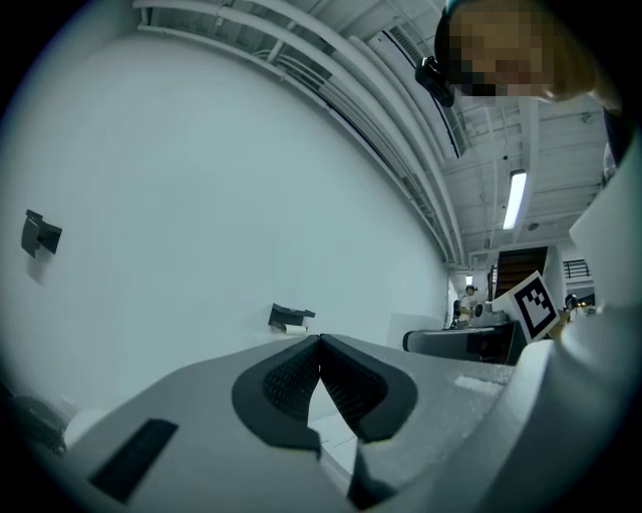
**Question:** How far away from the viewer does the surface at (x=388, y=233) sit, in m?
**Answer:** The camera is 1.357m from the surface at (x=388, y=233).

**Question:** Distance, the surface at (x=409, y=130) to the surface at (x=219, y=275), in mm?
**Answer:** Looks like 1754mm.

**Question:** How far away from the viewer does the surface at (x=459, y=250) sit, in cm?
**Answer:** The surface at (x=459, y=250) sits about 245.0cm away.

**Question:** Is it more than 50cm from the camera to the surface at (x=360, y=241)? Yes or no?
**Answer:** Yes.

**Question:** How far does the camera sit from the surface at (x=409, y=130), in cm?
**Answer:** 100.4cm, roughly.

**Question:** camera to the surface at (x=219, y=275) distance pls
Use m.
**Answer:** It's roughly 0.507m from the lens.

